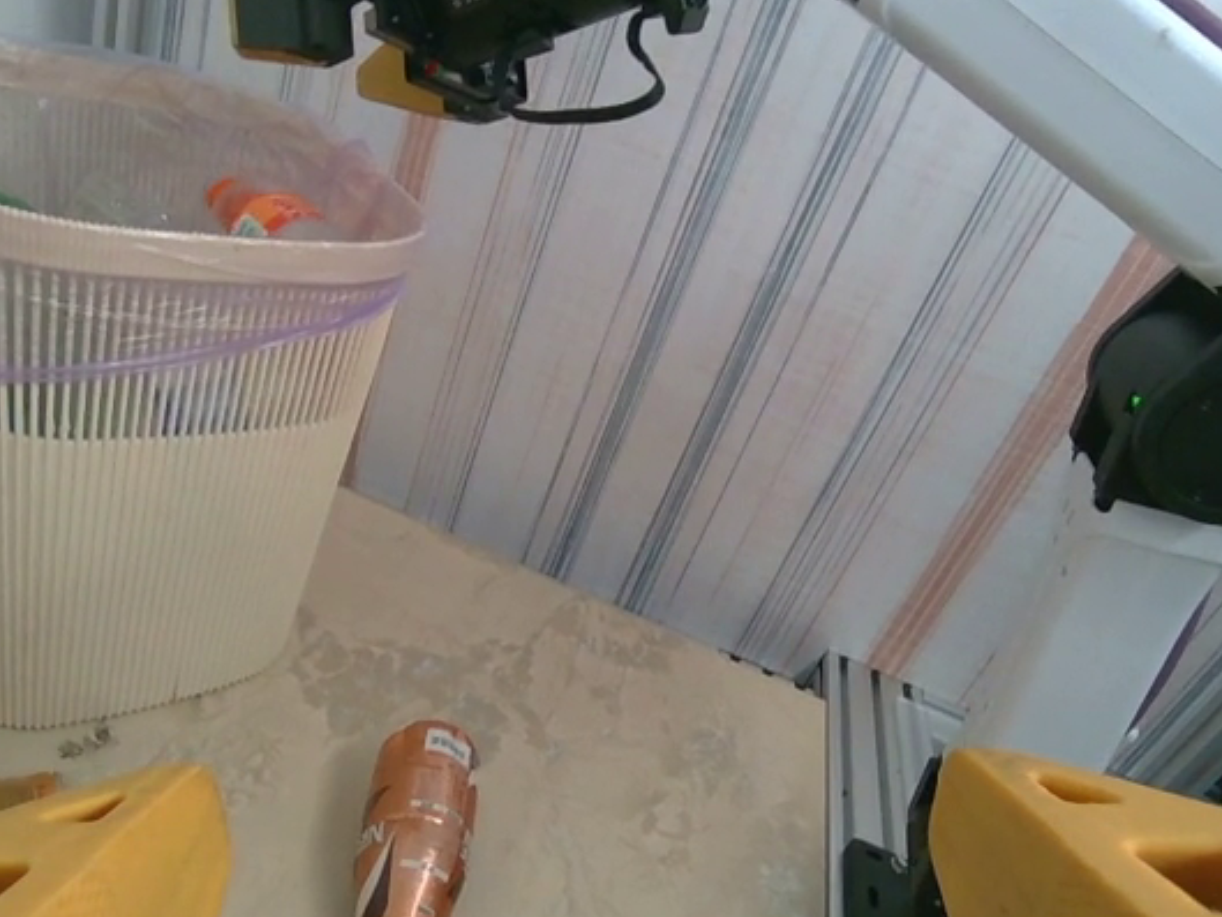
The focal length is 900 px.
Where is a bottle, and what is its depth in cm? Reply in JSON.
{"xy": [421, 800], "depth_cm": 45.7}
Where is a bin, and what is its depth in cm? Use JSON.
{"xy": [123, 407], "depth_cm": 38.3}
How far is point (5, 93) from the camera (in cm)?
48.9
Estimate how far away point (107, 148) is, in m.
0.537
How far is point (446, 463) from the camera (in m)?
0.819
